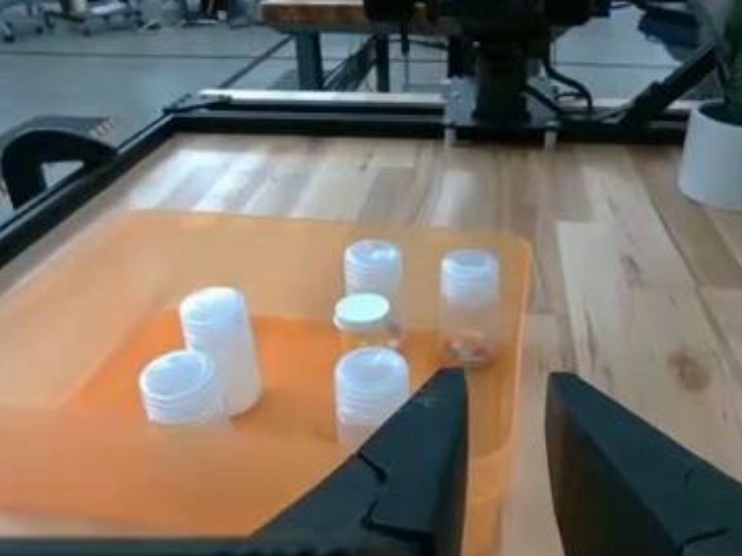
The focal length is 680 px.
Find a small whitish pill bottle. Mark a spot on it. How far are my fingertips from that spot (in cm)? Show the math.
Where the fingertips would meet: pixel (515, 408), depth ≈ 11.0 cm
Small whitish pill bottle: pixel (180, 381), depth ≈ 28.2 cm
Ahead = object depth − fingertip depth = 28.2 − 11.0 = 17.2 cm
Right of the fingertips ≈ -12.4 cm
Down from the fingertips ≈ 1.9 cm
Total distance = √(ahead² + right² + down²) = √(17.2² + (-12.4)² + 1.9²) = 21.3 cm
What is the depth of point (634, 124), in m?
0.734
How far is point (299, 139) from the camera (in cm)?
74.9
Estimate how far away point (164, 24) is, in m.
4.594
